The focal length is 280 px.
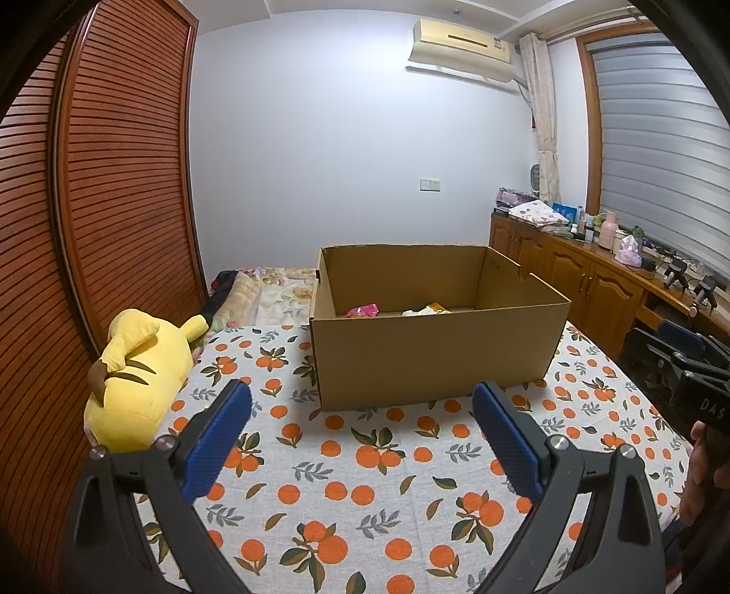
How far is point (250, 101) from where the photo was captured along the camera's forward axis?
1562mm

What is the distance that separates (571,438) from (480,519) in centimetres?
15.6

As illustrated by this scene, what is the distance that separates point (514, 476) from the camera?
66 millimetres

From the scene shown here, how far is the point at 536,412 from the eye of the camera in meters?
0.276

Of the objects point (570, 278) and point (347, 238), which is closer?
point (570, 278)

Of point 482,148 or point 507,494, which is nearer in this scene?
point 507,494

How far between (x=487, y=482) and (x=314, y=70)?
2.345 m

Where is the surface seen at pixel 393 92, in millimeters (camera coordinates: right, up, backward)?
(229, 1578, -1663)

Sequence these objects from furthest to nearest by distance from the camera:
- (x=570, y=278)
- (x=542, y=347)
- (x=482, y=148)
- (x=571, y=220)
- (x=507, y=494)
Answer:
1. (x=482, y=148)
2. (x=571, y=220)
3. (x=570, y=278)
4. (x=542, y=347)
5. (x=507, y=494)

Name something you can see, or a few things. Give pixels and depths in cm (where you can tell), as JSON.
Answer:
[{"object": "slatted wardrobe", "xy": [91, 206]}, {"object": "yellow plush toy", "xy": [137, 379], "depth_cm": 38.2}, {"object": "pale packet", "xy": [422, 312]}, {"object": "orange-print cloth", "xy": [365, 494], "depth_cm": 20.7}, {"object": "open cardboard box", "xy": [434, 361], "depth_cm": 27.8}, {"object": "pink packet", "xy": [363, 311]}]

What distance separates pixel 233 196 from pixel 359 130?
1.071m

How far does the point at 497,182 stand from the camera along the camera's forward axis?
2.055 m

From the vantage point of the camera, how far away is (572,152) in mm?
1430

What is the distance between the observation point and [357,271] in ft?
1.538

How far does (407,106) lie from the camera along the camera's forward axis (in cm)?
172.5

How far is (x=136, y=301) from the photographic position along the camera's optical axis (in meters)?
0.669

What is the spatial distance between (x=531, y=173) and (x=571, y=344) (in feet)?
7.595

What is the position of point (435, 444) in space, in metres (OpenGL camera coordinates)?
(0.075, -0.145, -0.255)
